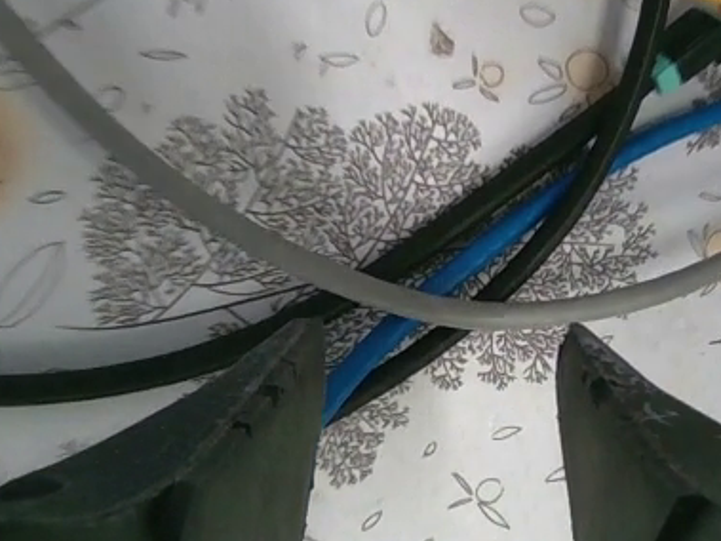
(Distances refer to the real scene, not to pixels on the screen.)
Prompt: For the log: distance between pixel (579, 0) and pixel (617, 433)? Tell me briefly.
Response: The distance of pixel (579, 0) from pixel (617, 433) is about 5.1 inches.

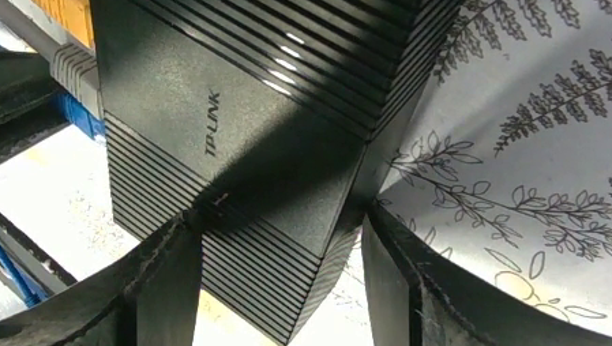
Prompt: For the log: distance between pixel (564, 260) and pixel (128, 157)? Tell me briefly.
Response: The distance of pixel (564, 260) from pixel (128, 157) is about 4.1 inches.

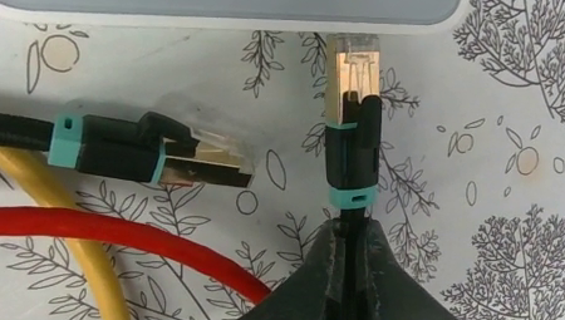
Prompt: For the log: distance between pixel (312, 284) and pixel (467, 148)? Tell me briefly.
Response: The distance of pixel (312, 284) from pixel (467, 148) is about 3.3 inches.

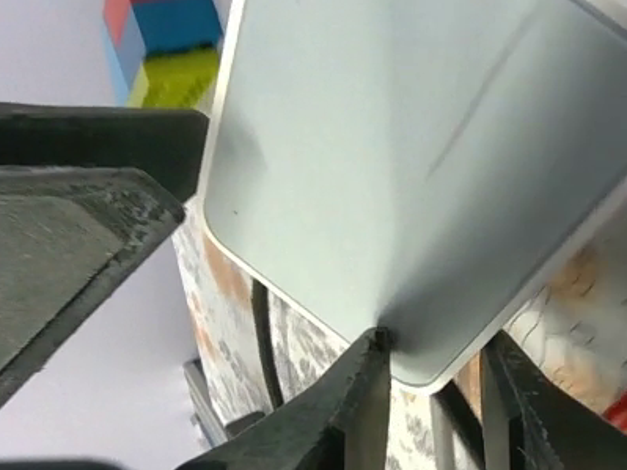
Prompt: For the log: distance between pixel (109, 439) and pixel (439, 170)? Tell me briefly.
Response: The distance of pixel (109, 439) from pixel (439, 170) is about 27.9 inches.

